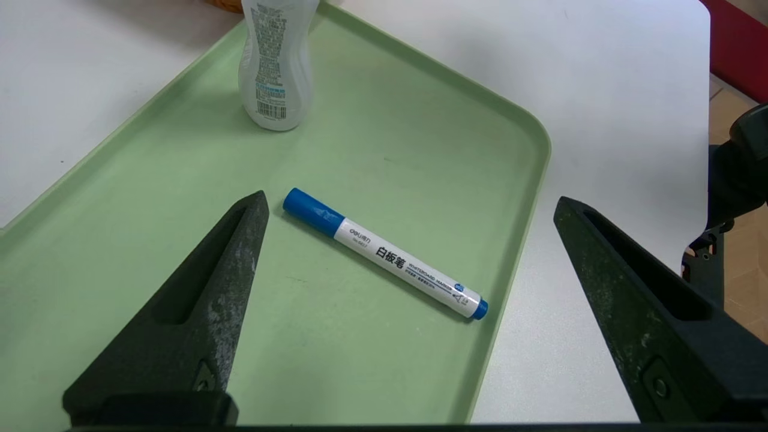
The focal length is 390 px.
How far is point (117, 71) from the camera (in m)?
0.273
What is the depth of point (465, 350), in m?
0.242
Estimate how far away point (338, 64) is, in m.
0.322
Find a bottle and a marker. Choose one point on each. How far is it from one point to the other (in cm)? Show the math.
Bottle: pixel (273, 74), depth: about 23.0 cm
Marker: pixel (302, 206), depth: about 24.3 cm
Offset in the image plane: about 8.0 cm
Depth offset = 24.3 - 23.0 = 1.3 cm
Straight-line distance = sqrt(offset in the image plane^2 + depth offset^2) = sqrt(8.0^2 + 1.3^2) = 8.1 cm
